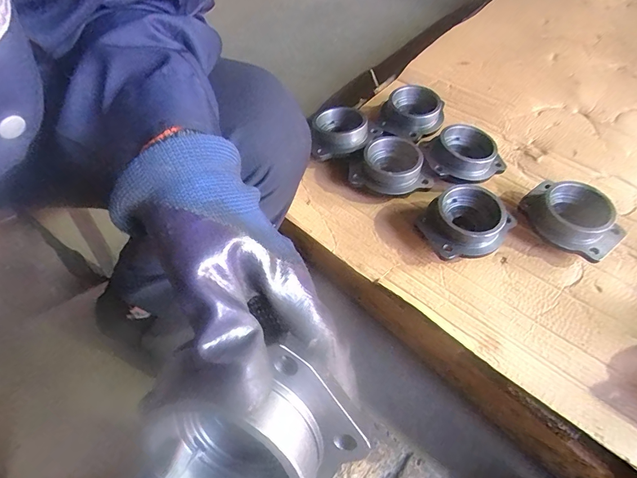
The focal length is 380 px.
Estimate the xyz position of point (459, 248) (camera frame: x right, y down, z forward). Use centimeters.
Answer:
(17.9, 1.2, 48.4)

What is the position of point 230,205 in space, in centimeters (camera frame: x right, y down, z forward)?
(-4.1, -1.5, 17.6)

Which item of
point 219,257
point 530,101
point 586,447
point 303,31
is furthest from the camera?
point 303,31

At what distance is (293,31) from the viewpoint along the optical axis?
1.357 meters

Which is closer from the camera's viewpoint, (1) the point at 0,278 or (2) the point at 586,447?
(2) the point at 586,447

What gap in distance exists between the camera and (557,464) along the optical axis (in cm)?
44.9

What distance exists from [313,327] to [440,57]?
0.788 m

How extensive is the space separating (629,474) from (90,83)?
566 millimetres

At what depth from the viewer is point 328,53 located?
3.747ft

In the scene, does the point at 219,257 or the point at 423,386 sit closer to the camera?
the point at 219,257

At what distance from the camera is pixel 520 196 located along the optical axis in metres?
0.584

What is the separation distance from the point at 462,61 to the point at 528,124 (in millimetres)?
193

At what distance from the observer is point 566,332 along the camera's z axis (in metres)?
0.451

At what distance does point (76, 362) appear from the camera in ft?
1.901

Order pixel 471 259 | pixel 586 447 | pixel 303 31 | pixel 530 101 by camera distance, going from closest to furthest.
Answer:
pixel 586 447
pixel 471 259
pixel 530 101
pixel 303 31

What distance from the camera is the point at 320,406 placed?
0.576ft

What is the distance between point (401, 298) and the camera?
18.86 inches

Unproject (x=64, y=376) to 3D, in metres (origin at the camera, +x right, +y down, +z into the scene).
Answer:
(-0.381, 0.206, 0.572)

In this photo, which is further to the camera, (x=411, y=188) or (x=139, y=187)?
(x=411, y=188)

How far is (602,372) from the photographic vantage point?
0.422 m

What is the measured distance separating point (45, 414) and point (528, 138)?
85.3 cm

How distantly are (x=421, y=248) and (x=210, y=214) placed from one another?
401 millimetres

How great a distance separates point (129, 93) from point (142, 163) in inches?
2.43
